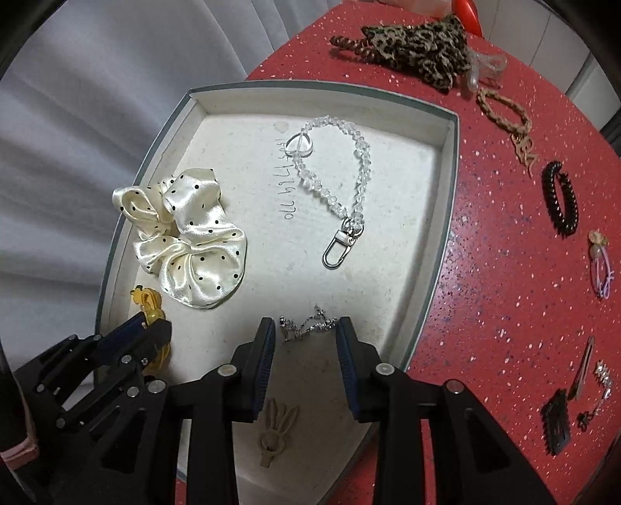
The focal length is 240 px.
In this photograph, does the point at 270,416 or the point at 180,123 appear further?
the point at 180,123

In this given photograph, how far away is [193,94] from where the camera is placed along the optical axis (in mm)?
151

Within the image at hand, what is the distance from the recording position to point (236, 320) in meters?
0.143

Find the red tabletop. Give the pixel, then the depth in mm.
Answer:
(504, 272), 113 mm

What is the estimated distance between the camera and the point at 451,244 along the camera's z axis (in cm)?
12.5

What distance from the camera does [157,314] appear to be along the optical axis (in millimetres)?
150

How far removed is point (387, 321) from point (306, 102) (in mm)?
151

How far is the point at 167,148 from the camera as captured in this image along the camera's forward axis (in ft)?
0.526

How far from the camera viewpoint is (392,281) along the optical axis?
127 mm

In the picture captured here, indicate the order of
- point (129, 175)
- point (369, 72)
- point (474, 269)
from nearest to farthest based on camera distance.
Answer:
1. point (474, 269)
2. point (369, 72)
3. point (129, 175)

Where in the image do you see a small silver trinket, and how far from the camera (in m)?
(306, 326), 0.133 m

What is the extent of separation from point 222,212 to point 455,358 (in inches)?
6.72

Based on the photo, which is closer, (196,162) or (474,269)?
(474,269)

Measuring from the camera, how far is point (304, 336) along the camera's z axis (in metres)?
0.133

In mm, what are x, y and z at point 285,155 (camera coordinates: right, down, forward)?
(-13, -74, 151)

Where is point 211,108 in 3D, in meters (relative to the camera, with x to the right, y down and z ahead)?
(-0.084, -0.140, 0.169)

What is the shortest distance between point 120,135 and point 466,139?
448 millimetres

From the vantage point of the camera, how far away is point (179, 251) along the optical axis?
135 mm

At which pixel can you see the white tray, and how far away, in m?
[446, 163], 0.111 m

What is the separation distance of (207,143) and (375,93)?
0.139m
